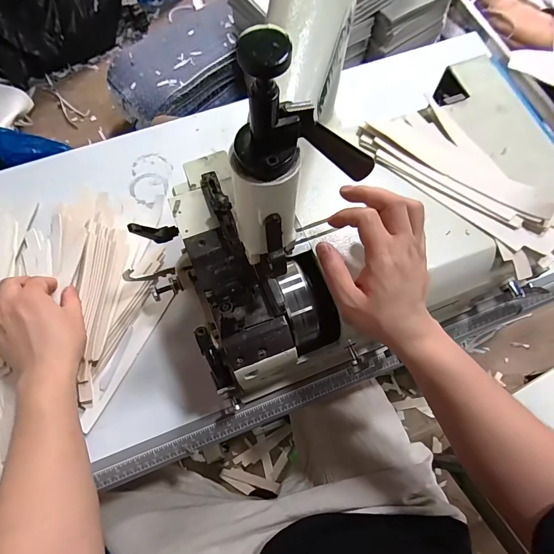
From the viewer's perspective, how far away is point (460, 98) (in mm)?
477

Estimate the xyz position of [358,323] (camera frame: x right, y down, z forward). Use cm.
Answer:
(8.0, 4.8, 33.7)

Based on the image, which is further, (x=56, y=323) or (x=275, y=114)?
(x=56, y=323)

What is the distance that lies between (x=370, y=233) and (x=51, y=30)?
183.7cm

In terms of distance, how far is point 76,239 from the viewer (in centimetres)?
53.7

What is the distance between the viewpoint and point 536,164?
1.396ft

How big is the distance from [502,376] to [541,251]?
978 millimetres

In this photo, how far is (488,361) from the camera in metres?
1.20

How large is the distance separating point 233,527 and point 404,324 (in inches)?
15.52

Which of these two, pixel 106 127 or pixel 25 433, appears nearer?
pixel 25 433

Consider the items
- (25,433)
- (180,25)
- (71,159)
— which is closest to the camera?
(25,433)

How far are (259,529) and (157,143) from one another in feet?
2.05

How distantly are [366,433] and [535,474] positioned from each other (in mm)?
238

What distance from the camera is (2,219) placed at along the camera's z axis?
0.55 metres

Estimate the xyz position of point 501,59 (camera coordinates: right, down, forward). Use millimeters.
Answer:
(896, -841, 1522)

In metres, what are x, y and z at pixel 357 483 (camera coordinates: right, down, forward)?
(0.114, 0.295, 0.459)

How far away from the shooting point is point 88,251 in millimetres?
510

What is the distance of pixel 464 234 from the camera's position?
401 millimetres

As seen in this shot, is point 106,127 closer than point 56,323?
No

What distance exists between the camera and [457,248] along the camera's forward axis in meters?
0.40

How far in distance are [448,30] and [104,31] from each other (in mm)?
1506

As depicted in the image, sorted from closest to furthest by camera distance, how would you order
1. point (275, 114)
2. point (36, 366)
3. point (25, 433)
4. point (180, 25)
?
point (275, 114), point (25, 433), point (36, 366), point (180, 25)

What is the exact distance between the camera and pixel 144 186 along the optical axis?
1.926ft
